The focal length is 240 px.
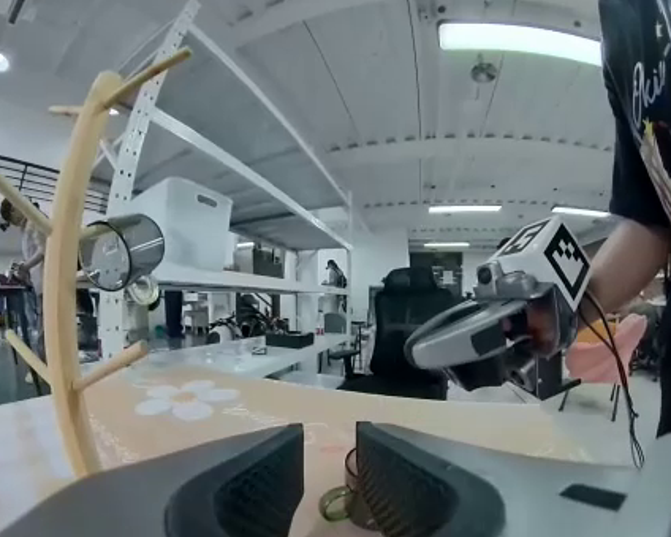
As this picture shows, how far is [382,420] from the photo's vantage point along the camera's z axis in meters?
0.29

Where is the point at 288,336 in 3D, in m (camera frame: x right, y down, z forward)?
(-0.274, 0.395, 1.339)

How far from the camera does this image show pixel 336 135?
2742 mm

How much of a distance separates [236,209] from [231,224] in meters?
0.29

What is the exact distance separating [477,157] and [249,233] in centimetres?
294.9

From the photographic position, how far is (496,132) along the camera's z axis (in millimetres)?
2298

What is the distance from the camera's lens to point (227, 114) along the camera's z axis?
104.0 cm

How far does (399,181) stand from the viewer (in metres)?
3.71

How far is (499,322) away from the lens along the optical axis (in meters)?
0.16

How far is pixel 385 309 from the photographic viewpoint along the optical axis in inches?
59.11

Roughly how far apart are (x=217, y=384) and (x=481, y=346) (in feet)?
1.51

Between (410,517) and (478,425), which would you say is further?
(478,425)

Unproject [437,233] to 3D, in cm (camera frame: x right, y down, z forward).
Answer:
(227.7, -81.8, 518.4)

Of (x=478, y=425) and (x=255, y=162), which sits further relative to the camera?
(x=255, y=162)

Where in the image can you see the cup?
(342,498)

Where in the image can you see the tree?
(62, 335)

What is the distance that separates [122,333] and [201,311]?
367.3 cm

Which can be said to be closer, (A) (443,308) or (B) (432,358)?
(B) (432,358)

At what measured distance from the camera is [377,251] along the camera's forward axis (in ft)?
17.39
